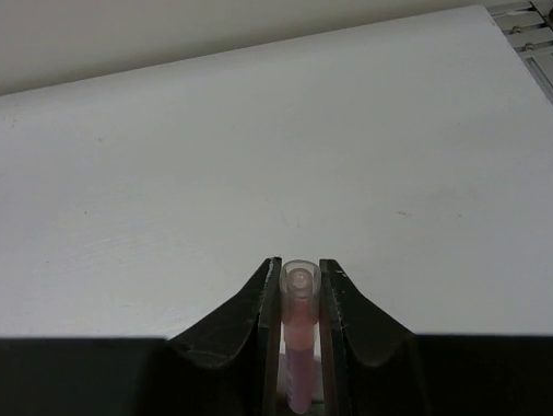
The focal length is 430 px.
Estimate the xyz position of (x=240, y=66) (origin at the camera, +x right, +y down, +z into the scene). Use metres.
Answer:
(-0.037, -0.151, 0.461)

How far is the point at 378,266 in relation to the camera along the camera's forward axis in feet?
1.094

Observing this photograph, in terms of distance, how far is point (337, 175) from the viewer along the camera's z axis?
380mm

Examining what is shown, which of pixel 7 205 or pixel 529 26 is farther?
pixel 529 26

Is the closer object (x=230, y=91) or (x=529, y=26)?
(x=230, y=91)

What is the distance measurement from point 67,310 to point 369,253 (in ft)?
0.795

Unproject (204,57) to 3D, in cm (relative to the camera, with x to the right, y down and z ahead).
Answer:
(-7.8, -16.4, 47.3)

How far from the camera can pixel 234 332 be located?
8.4 centimetres

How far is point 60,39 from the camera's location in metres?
0.435

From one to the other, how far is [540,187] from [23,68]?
514mm

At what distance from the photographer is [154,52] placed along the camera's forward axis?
468 mm

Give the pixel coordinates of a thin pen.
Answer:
(301,325)

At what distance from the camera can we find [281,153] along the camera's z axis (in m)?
0.398

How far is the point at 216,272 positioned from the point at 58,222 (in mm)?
154

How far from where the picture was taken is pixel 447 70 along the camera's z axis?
16.91 inches

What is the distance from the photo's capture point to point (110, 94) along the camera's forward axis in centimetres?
45.9

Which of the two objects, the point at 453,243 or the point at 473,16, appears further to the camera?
the point at 473,16

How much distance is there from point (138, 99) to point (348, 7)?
0.244 metres
